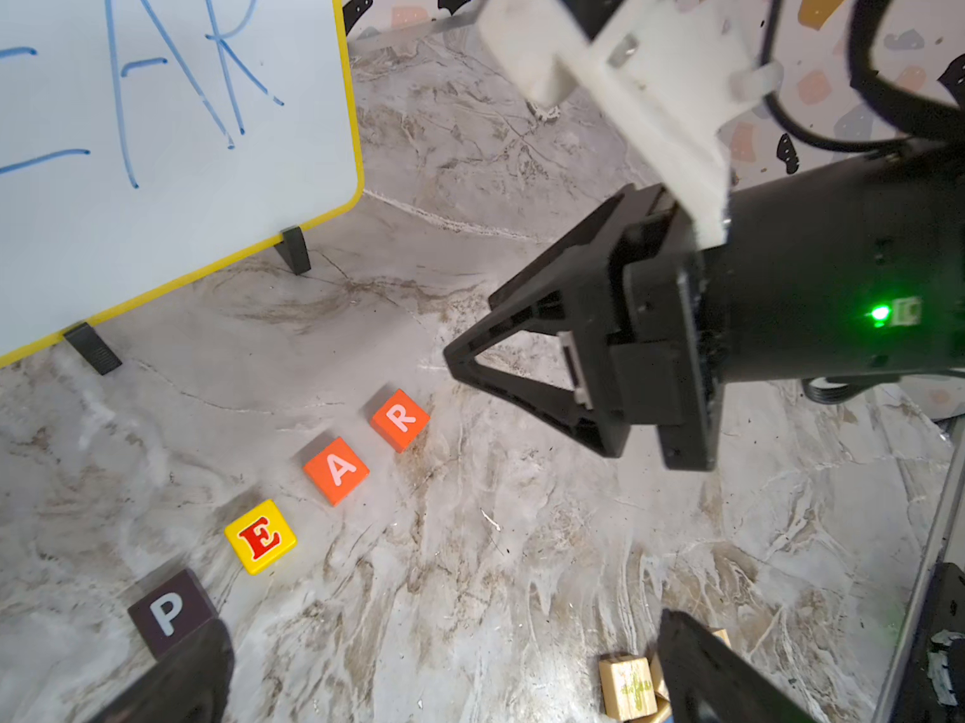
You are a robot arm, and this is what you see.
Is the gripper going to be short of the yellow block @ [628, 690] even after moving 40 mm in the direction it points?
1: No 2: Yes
2: Yes
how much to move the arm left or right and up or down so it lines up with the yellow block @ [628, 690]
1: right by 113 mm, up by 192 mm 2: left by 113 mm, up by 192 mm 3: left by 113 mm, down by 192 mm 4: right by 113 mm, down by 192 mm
4: right by 113 mm, down by 192 mm
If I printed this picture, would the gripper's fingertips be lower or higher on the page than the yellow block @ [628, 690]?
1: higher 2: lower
1: higher
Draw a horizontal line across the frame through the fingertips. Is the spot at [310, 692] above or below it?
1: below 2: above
1: below
